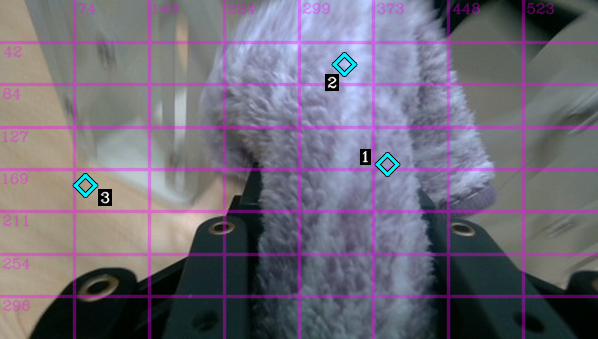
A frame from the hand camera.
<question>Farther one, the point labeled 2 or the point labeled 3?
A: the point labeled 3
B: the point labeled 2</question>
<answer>A</answer>
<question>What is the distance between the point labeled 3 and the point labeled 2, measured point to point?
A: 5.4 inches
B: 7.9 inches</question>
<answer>B</answer>
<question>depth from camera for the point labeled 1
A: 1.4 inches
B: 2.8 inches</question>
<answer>B</answer>
